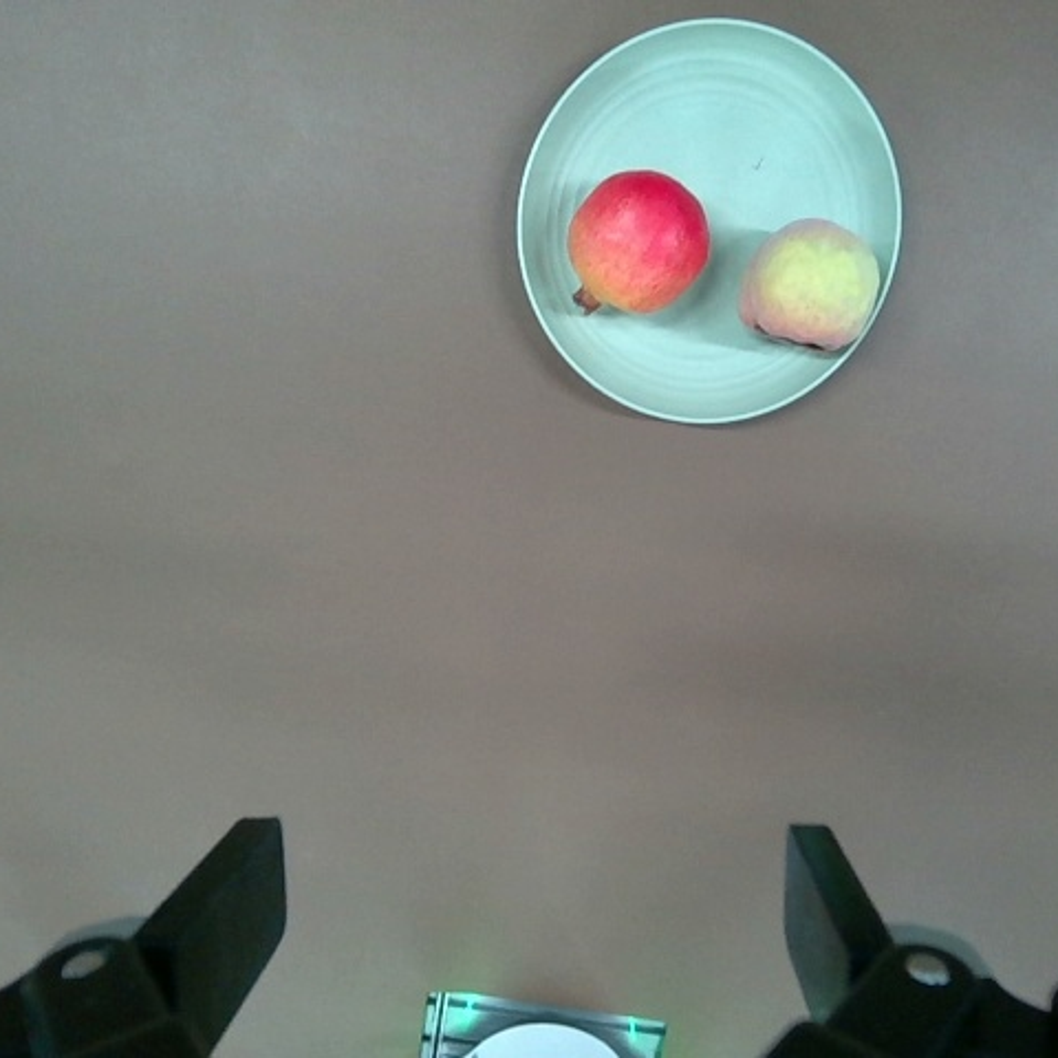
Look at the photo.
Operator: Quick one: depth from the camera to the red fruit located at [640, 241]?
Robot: approx. 45.5 centimeters
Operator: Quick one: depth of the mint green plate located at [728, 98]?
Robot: approx. 49.6 centimeters
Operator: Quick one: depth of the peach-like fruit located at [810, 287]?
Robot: approx. 45.6 centimeters
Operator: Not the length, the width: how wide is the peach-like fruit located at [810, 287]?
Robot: approx. 7.3 centimeters
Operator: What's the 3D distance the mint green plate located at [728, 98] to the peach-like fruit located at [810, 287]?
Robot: approx. 13.4 centimeters
